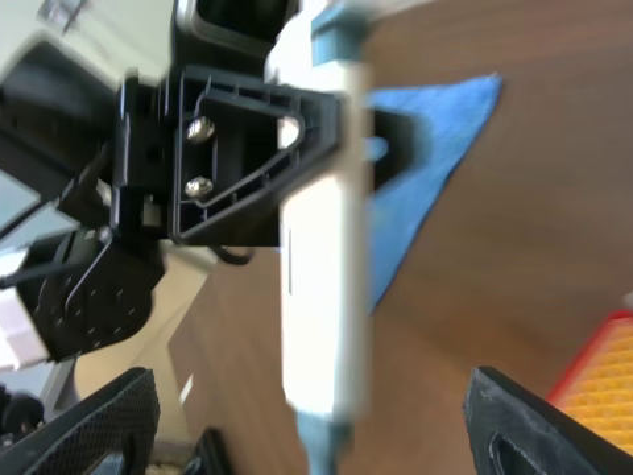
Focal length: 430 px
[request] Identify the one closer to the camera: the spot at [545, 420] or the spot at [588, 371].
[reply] The spot at [545, 420]
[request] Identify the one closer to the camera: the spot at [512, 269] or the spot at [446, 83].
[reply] The spot at [512, 269]
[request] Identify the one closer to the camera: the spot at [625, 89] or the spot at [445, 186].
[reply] The spot at [625, 89]
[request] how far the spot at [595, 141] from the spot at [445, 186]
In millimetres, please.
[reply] 150 mm
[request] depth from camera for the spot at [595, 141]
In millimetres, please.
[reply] 364 mm
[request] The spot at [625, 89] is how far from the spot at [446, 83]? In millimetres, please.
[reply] 234 mm
